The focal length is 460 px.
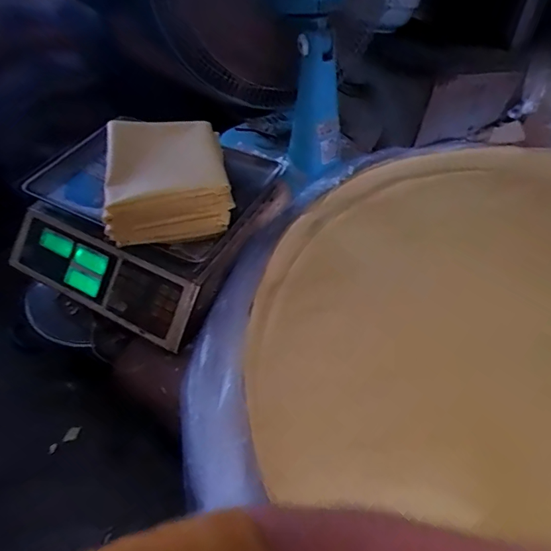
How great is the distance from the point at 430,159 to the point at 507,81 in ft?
0.837

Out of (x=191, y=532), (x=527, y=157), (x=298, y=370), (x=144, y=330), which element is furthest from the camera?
(x=527, y=157)

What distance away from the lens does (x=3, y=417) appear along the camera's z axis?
1044mm

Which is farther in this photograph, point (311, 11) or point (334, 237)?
point (334, 237)

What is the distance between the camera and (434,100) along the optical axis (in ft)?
2.661

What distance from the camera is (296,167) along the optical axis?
2.676 feet

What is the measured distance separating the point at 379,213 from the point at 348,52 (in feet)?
1.054

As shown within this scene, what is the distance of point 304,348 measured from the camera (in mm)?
544

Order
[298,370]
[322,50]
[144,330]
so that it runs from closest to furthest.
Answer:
[298,370] → [144,330] → [322,50]

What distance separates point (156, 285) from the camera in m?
0.627

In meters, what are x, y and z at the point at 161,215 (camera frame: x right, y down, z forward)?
(-0.145, -0.076, 0.585)

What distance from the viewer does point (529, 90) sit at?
886 millimetres

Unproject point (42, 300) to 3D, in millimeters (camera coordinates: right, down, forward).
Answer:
(-492, 54, 971)

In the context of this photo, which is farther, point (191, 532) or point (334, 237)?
point (334, 237)

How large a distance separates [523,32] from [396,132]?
32.3 centimetres

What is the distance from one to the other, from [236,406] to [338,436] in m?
0.124

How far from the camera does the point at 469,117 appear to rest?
90.0cm

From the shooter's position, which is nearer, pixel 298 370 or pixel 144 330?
pixel 298 370

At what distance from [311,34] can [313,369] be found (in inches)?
19.13

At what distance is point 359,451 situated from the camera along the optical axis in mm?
542

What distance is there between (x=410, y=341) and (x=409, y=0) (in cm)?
69.8

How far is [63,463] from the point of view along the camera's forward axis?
1.014m

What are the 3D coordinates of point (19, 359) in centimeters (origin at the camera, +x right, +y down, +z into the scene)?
(-56.6, 18.5, 101.6)
